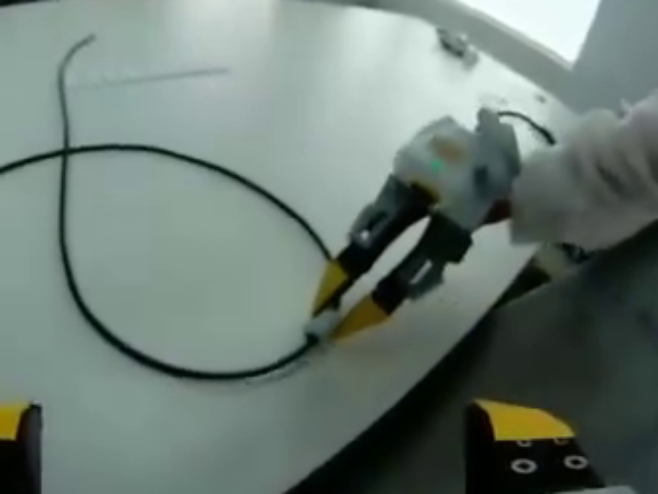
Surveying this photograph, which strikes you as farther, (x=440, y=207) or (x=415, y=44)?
(x=415, y=44)

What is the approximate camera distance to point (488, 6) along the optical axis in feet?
6.820

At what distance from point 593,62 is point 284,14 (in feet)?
5.680

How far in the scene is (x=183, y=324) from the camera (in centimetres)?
30.3

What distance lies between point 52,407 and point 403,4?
285.9cm

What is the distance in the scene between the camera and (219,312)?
1.057 ft

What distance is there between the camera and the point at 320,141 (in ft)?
1.904

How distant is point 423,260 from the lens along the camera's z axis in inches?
12.38

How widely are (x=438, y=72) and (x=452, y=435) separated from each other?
110.4cm

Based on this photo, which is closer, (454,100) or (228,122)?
(228,122)

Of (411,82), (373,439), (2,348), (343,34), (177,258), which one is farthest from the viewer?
(343,34)

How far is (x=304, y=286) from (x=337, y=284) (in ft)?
0.165

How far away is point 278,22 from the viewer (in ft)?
3.423

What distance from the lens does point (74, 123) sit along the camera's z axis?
1.420 ft

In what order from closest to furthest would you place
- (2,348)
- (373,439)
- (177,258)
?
(2,348)
(373,439)
(177,258)

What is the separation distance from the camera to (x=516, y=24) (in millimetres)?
2016

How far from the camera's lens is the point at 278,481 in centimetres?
24.2

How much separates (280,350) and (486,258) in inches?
11.97

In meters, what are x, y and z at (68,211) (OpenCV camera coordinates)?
(-0.242, -0.032, 0.337)

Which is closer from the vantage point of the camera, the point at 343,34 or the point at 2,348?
the point at 2,348

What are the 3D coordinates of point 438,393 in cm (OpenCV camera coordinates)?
(10.0, 12.7, 34.4)

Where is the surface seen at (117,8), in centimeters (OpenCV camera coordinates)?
(-50.3, -59.6, 82.4)

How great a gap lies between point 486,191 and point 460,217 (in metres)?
0.029
